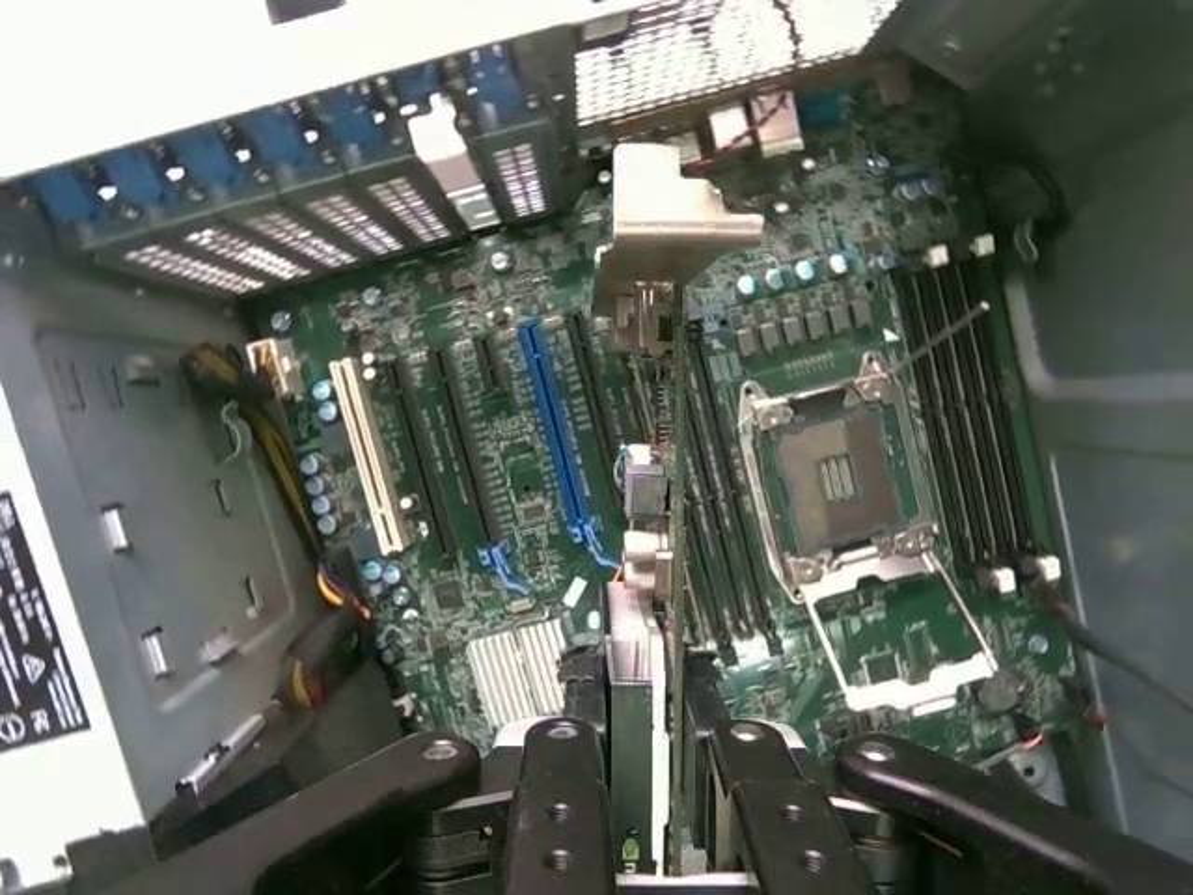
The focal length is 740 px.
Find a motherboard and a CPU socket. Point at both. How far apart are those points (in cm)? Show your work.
Motherboard: pixel (466, 411), depth ≈ 32.5 cm
CPU socket: pixel (834, 470), depth ≈ 32.8 cm
Gap across the image ≈ 16.6 cm
Depth gap = 32.8 - 32.5 = 0.3 cm
Total distance = √(gap across the image² + depth gap²) = √(16.6² + 0.3²) = 16.6 cm
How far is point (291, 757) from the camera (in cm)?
23.0
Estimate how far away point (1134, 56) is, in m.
0.227
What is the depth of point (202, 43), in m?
0.169
